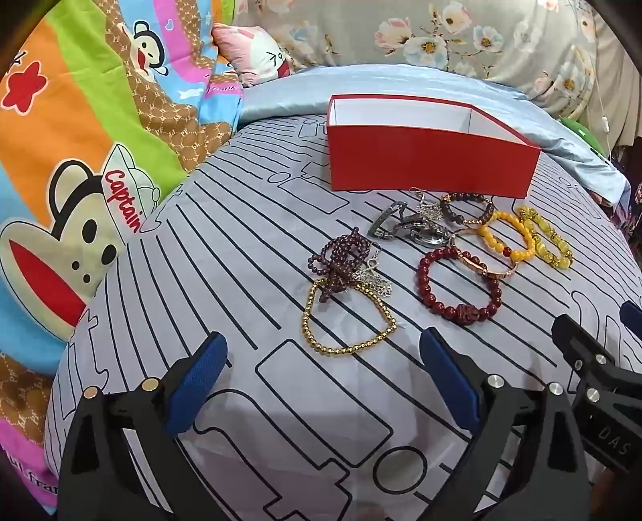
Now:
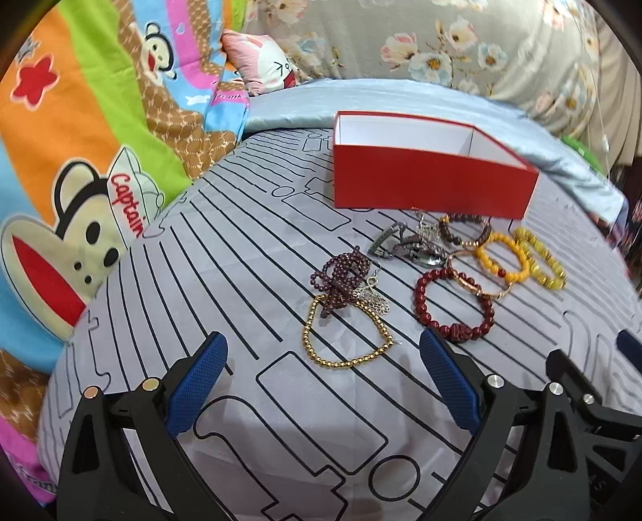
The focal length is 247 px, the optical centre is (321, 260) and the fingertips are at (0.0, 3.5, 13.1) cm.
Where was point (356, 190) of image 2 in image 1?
[353, 172]
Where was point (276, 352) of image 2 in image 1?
[275, 340]
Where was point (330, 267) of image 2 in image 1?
[328, 250]
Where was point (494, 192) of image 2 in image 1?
[496, 170]
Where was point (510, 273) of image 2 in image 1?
[516, 252]
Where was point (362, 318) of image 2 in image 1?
[363, 301]
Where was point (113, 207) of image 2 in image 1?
[109, 204]
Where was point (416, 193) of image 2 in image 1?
[416, 173]
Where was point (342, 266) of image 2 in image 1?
[340, 248]
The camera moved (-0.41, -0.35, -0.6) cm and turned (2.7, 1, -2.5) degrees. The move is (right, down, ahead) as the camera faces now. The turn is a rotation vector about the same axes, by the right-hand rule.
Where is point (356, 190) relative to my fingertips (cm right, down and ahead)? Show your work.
In image 1: (353, 172)
Lens distortion: small
With the camera's turn undone = (353, 172) rotated by (-2.7, -1, 2.5) degrees = (352, 186)
Parallax in x = 352 - 356 = -4 px, too small to triangulate
Depth: about 22.5 cm
Right of the camera: about 3.3 cm
Down from the camera: about -6.5 cm
Offset = (right, down, depth) - fingertips = (3.3, -6.5, 22.5) - (0.0, 3.5, 13.1) = (3.3, -10.0, 9.4) cm
Between the fingers? no
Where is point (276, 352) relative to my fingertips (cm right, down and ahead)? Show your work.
In image 1: (275, 340)
Lens distortion: small
With the camera's turn undone = (275, 340) rotated by (-2.7, -1, 2.5) degrees = (266, 351)
Parallax in x = 266 - 276 = -10 px
Pixels from centre = 266 - 321 = -55 px
Depth = (focal length * move right - pixels from centre * move ahead) / parallax = (247 * (-0.41) - (-55) * (-0.6)) / (-10) = (-101.27 - 33) / (-10) = -134.27 / (-10) = 13.4 cm
Right of the camera: about -2.6 cm
Down from the camera: about 5.3 cm
Offset = (right, down, depth) - fingertips = (-2.6, 5.3, 13.4) - (0.0, 3.5, 13.1) = (-2.6, 1.8, 0.3) cm
Between the fingers? no
